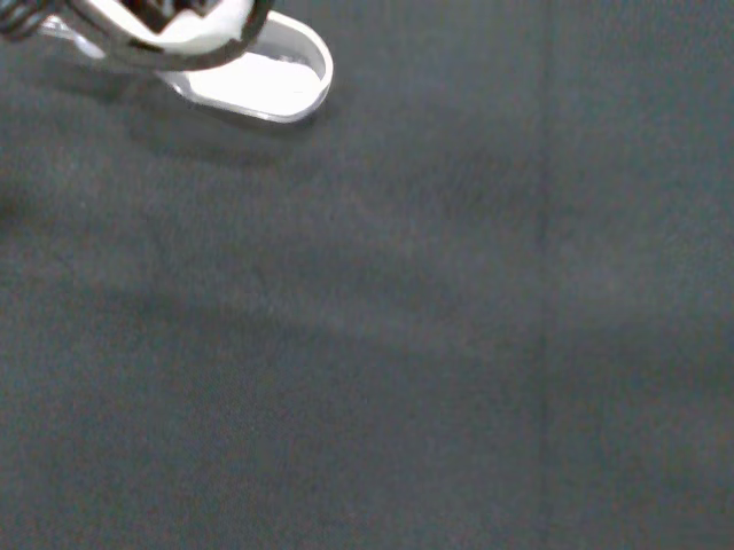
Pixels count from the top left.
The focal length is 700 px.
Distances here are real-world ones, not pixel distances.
Judging from the image, how far is the point at x=661, y=235 from the point at x=360, y=275?
4.2 inches
Guess how far the point at x=613, y=291 is from the lens.
9.0 inches
Give me the depth of the point at x=251, y=455.
7.4 inches
